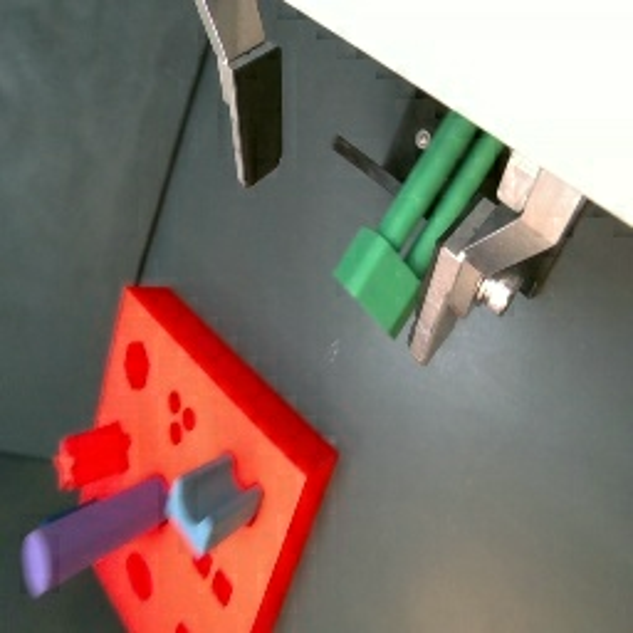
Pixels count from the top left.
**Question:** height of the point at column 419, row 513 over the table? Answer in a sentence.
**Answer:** It's 0 mm up.

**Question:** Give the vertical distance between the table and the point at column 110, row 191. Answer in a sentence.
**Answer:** Its height is 41 mm.

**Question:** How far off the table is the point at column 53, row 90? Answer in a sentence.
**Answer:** It's 90 mm up.

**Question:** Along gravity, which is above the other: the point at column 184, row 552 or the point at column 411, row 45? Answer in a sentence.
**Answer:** It's the point at column 411, row 45.

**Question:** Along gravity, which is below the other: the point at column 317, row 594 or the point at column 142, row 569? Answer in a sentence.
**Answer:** The point at column 317, row 594 is lower.

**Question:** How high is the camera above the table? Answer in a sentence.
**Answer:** The camera is at 273 mm.

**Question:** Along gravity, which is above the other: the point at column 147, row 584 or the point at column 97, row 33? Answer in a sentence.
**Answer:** It's the point at column 97, row 33.

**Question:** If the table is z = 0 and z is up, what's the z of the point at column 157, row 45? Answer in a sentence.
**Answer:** It's 36 mm up.

